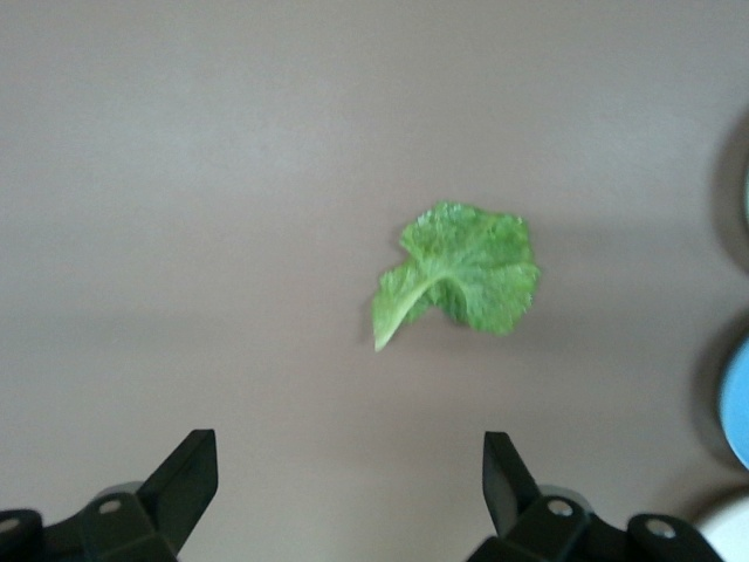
fingertips to the lettuce @ (462, 275) under 20 cm?
No
